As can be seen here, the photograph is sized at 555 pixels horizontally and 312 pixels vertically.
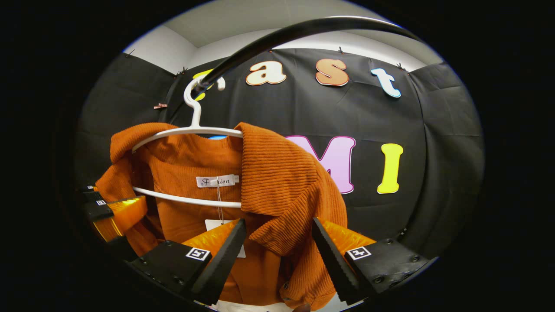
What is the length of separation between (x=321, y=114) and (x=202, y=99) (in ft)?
2.266

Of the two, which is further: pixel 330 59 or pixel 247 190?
pixel 330 59

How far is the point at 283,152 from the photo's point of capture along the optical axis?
0.144 m

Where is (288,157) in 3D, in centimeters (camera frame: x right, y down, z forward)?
(1.0, -0.2, 14.5)

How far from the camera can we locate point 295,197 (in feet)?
0.466

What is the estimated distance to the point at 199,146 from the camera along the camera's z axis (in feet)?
0.536

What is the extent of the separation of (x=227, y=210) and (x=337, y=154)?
54.0 centimetres

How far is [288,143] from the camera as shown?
0.151 m

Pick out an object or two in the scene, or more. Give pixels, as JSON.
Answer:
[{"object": "hanger", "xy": [190, 130]}, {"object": "rail", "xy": [278, 34]}]

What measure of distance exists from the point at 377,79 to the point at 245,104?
81.8cm

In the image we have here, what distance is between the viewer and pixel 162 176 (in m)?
0.136

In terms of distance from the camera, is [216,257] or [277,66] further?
[277,66]

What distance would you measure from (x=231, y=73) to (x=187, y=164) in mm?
825

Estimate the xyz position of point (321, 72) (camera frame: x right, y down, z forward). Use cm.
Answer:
(24.3, -55.0, 60.4)

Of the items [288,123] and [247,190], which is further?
[288,123]

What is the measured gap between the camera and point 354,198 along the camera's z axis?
1.845 ft

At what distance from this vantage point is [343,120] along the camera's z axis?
577mm

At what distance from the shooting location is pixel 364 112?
1.842 feet
